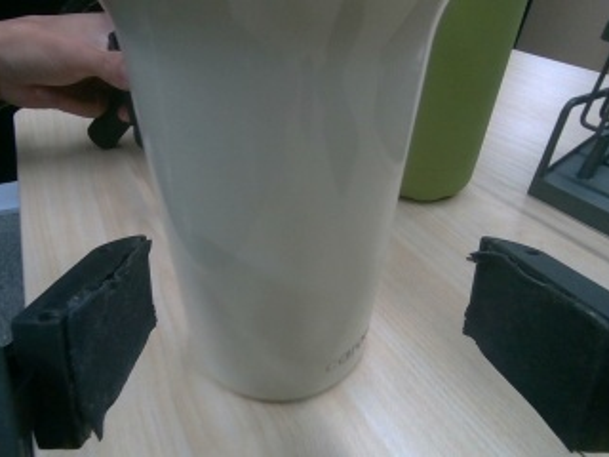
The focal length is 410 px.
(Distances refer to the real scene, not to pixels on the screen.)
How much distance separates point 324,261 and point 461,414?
0.295 feet

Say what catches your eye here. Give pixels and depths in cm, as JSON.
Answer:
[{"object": "white tumbler", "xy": [278, 191], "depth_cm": 10.1}]

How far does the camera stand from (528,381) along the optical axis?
0.08 m

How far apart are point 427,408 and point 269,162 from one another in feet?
0.39

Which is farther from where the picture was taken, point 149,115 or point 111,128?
point 111,128

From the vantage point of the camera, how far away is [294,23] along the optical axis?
0.08 m

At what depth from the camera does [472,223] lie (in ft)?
0.83

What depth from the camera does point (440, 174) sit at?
0.26 meters

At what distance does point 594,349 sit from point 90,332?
8.1cm

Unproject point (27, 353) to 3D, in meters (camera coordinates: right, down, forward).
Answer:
(-0.041, 0.019, 0.058)

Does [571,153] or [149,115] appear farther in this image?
[571,153]

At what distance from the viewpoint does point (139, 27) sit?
0.09 meters

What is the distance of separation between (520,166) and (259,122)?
0.902 ft

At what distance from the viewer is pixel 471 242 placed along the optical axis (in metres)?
0.24

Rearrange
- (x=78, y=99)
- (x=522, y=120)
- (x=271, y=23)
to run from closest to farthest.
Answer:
(x=271, y=23) → (x=78, y=99) → (x=522, y=120)

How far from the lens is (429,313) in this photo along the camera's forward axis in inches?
7.83

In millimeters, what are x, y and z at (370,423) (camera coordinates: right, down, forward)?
(24, 72, 153)

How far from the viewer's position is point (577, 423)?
0.07 m
